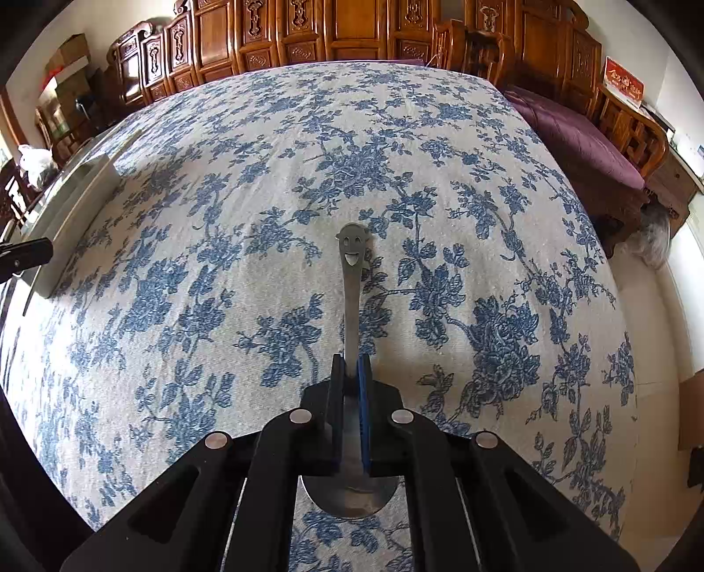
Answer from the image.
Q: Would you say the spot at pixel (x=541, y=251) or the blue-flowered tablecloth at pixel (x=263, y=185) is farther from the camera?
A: That's the blue-flowered tablecloth at pixel (x=263, y=185).
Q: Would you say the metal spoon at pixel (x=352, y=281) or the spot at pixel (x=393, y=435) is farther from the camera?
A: That's the metal spoon at pixel (x=352, y=281).
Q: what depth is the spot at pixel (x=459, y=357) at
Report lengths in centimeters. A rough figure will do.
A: Roughly 13 cm from the viewpoint.
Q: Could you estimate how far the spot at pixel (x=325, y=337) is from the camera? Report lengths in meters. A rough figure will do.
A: Somewhere near 0.14 m.
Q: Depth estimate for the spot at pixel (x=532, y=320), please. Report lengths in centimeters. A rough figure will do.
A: The spot at pixel (x=532, y=320) sits about 14 cm away.
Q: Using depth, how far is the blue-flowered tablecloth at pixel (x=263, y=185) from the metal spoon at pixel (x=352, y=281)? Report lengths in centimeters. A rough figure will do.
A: Straight line: 12 cm.
